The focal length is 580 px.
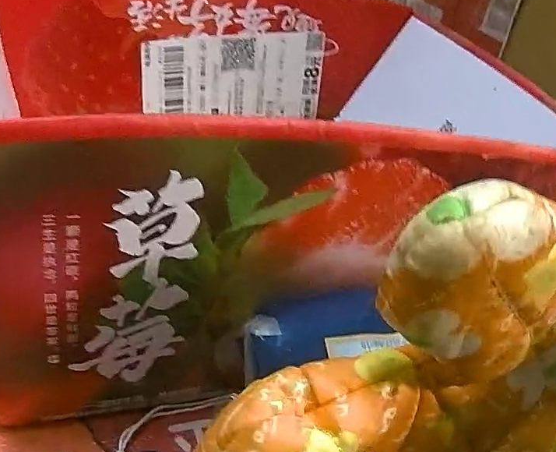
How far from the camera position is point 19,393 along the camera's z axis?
0.589ft

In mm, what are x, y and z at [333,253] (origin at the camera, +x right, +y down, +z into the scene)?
(19, 9, 194)

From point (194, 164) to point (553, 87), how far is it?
647mm

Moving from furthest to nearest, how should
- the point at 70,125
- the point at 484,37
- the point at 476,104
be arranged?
the point at 484,37
the point at 476,104
the point at 70,125

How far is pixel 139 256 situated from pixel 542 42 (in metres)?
0.641

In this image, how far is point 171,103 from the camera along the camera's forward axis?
36.7 cm

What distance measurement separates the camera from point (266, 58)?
1.228ft

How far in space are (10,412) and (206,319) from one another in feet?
0.265

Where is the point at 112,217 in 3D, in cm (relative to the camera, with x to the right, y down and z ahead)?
(-4.5, -0.3, 15.3)

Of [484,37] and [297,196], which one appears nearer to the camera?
[297,196]

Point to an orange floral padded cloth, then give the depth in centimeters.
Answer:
(494, 340), 13.0 centimeters

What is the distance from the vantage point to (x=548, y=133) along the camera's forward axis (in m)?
0.284

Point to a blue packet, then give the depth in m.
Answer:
(314, 340), 0.182 m

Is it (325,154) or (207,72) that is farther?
(207,72)

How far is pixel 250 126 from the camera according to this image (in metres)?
0.154

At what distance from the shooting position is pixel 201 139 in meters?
0.150

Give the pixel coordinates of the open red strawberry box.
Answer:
(268,153)

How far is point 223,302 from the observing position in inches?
7.45

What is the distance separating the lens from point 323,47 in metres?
0.386

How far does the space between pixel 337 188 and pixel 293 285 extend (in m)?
0.039
